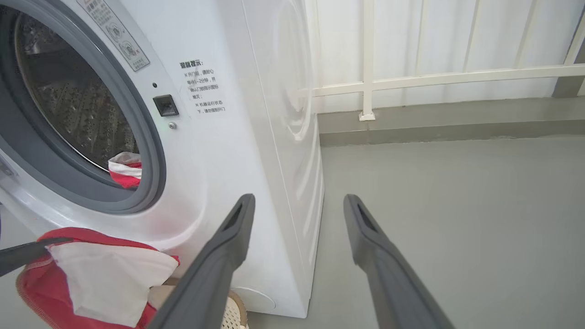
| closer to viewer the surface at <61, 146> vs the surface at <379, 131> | The surface at <61, 146>. |
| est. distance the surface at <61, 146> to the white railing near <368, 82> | 95 centimetres. |
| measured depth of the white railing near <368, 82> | 91 centimetres. |
